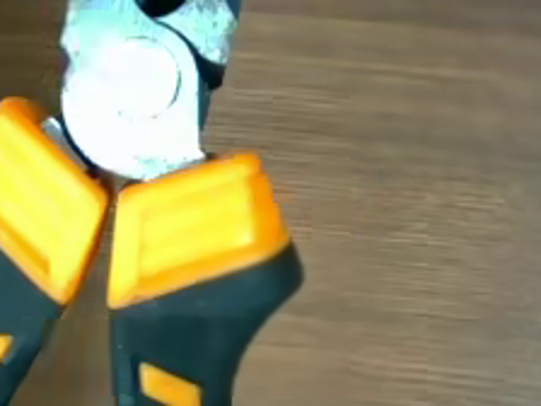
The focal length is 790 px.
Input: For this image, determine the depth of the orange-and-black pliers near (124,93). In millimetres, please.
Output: 82 millimetres
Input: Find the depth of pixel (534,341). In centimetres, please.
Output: 27.6 centimetres
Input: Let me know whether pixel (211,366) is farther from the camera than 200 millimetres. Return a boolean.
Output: False
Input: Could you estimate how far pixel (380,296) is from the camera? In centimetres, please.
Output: 27.6 centimetres
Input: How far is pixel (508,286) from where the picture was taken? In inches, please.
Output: 10.8 inches
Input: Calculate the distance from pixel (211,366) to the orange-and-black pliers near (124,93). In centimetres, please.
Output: 3.0 centimetres
